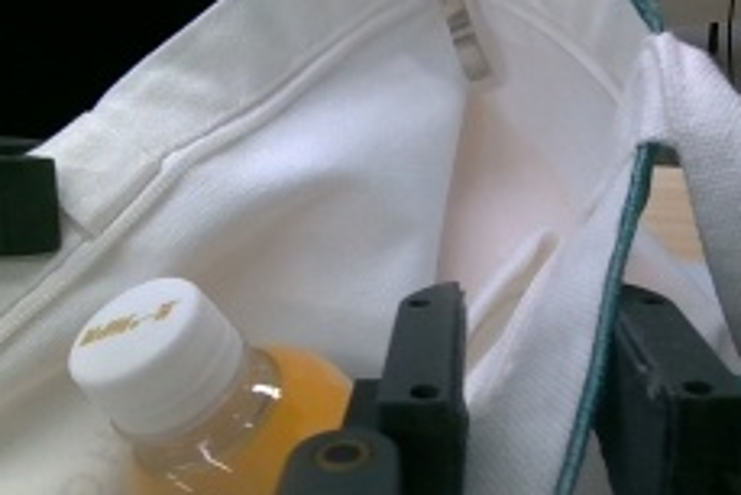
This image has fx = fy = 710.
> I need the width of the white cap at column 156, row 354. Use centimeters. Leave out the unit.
2.9
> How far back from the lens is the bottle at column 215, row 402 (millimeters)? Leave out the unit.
146
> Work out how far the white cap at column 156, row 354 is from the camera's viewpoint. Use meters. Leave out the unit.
0.136
